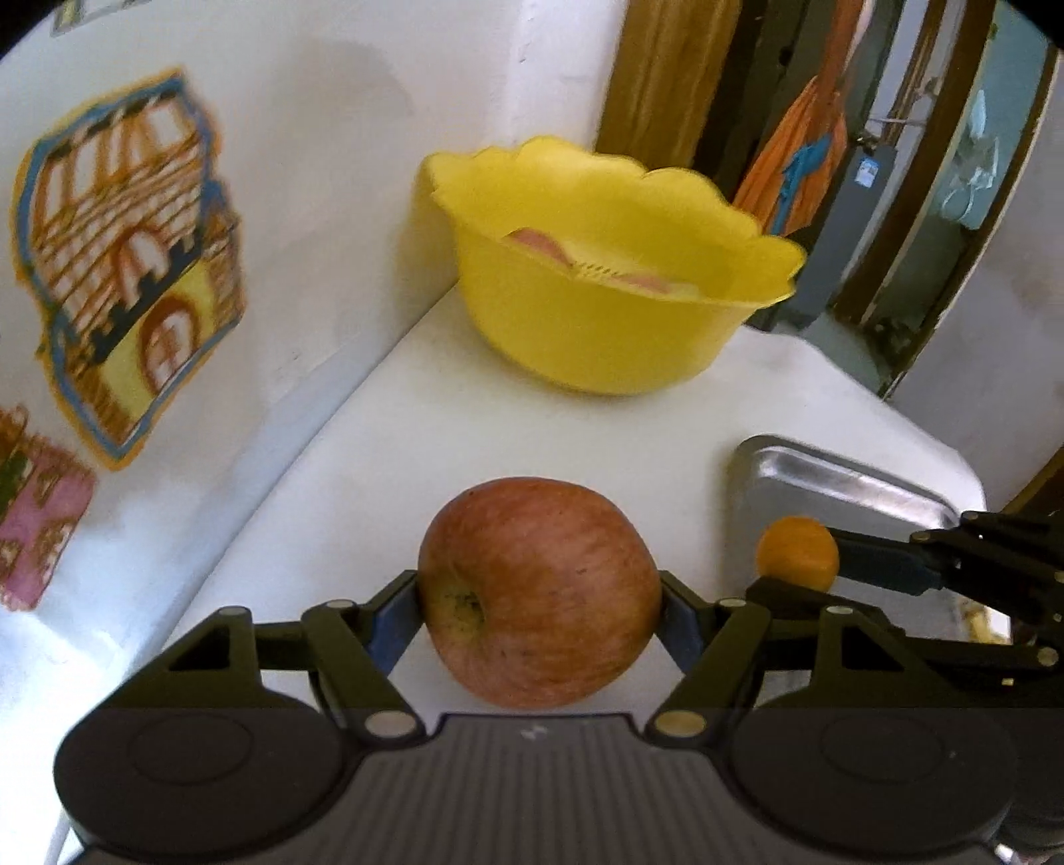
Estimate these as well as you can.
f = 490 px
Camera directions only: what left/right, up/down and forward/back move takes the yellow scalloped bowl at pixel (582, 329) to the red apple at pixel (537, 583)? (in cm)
2.1 left, then 8.9 down, then 10.6 back
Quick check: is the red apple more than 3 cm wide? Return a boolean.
true
